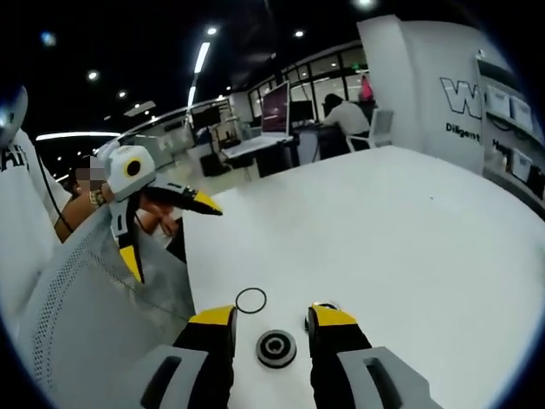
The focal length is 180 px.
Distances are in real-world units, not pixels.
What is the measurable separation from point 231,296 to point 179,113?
17.341 feet

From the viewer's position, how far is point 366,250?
0.269 m

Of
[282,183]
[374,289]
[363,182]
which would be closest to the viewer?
[374,289]

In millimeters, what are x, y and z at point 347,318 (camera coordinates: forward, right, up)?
(76, 40, -59)

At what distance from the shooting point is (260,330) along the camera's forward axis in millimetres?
183

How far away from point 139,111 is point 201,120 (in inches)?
76.14

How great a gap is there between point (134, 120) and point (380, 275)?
5.672 metres

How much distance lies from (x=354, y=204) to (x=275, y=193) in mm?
222

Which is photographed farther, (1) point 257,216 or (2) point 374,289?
(1) point 257,216

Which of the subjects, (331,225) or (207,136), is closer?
(331,225)

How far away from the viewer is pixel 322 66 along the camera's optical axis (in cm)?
289.2

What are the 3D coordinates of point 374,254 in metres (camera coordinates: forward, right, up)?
(0.258, 0.167, -0.079)

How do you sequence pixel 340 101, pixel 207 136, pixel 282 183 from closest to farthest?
pixel 282 183 → pixel 340 101 → pixel 207 136

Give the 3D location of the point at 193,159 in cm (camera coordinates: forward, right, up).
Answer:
(328.3, -153.2, 88.8)

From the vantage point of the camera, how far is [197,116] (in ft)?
9.731

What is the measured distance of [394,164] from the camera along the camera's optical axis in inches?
24.70

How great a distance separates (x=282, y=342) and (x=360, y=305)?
110 mm

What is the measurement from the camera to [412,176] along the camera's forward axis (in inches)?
19.81

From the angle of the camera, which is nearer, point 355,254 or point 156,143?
point 355,254

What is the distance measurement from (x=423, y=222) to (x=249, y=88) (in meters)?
5.262

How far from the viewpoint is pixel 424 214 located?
1.035 ft

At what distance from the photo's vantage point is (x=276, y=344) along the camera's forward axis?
5.82 inches

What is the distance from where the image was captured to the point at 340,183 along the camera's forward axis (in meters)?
0.519
